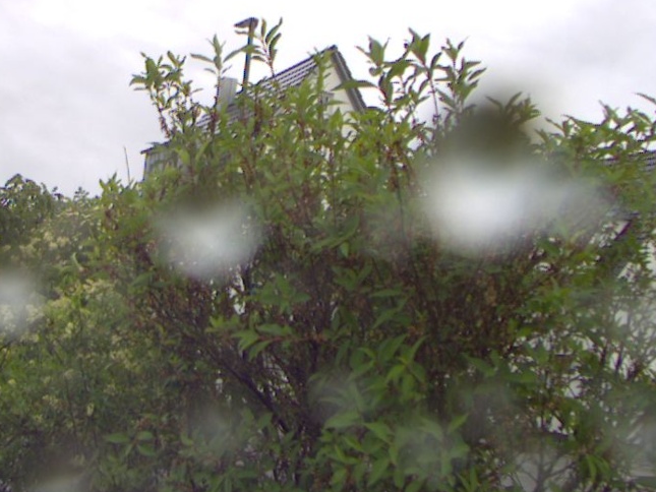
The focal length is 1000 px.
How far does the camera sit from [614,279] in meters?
2.32

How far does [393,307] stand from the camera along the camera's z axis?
7.08ft

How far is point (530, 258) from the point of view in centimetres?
207

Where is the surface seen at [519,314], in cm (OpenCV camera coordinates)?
(36, 13, 211)

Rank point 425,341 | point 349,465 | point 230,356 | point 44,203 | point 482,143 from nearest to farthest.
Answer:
point 482,143
point 425,341
point 230,356
point 349,465
point 44,203

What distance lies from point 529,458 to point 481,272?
0.40 m

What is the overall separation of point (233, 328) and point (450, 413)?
0.56 m

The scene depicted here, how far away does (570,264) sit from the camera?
6.52 feet

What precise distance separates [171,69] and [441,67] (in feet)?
2.15

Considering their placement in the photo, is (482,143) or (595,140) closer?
(482,143)

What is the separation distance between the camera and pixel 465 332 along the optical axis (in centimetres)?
205

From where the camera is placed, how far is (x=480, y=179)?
223cm

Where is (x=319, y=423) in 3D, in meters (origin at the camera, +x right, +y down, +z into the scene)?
(-0.02, 0.42, 2.50)

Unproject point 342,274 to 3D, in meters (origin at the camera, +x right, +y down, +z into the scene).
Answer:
(0.02, 0.06, 2.26)

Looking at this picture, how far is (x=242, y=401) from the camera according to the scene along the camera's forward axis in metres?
2.63

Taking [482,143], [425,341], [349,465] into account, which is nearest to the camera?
[482,143]

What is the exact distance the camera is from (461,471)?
2.18 m

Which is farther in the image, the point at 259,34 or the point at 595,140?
the point at 595,140

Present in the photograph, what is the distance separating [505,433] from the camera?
244 centimetres

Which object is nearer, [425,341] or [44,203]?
[425,341]

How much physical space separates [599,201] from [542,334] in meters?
0.47

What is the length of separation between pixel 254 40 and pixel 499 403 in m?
1.01

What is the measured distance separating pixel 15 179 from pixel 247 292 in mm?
37896
